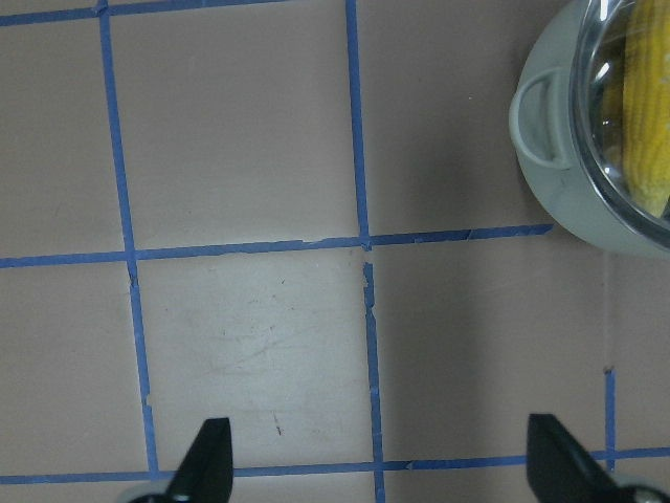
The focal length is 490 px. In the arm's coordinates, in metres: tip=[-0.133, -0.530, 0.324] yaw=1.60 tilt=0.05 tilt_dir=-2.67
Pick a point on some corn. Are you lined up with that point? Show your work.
Corn: at (647, 34)
Going straight down, the gripper lands at: (360, 289)
Offset right in the picture ≈ 0.225 m
Offset up in the picture ≈ 0.208 m
Picture right, in the arm's axes = (cos(yaw), sin(yaw)) = (cos(1.60), sin(1.60)) = (-0.029, 1.000)
Picture up, in the arm's axes = (-sin(yaw), cos(yaw)) = (-1.000, -0.029)
Move = offset right · picture right + offset up · picture up = 0.225 · (-0.029, 1.000) + 0.208 · (-1.000, -0.029) = (-0.215, 0.219) m
Target = tip + move = (-0.133, -0.530) + (-0.215, 0.219) = (-0.348, -0.311) m
Distance to move = √((-0.215)² + 0.219²) = 0.307 m
Lined up (within 0.02 m)? 0.307 ≥ 0.02, so no
